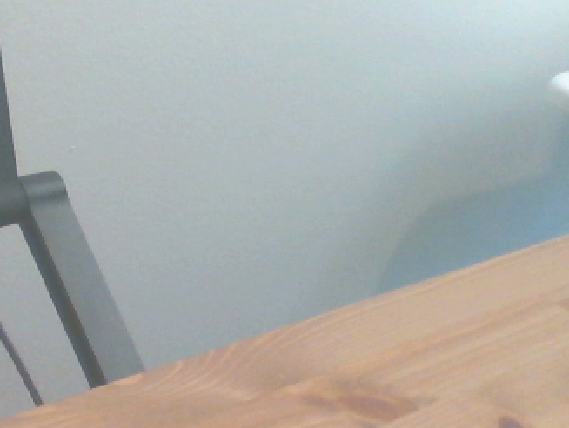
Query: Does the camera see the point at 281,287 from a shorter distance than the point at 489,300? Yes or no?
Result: no
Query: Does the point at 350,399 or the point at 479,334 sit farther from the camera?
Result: the point at 479,334
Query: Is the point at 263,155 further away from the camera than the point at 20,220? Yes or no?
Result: yes
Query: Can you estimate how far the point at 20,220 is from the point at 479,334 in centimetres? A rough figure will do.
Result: 25 cm
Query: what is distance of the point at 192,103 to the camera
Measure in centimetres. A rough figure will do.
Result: 91 cm
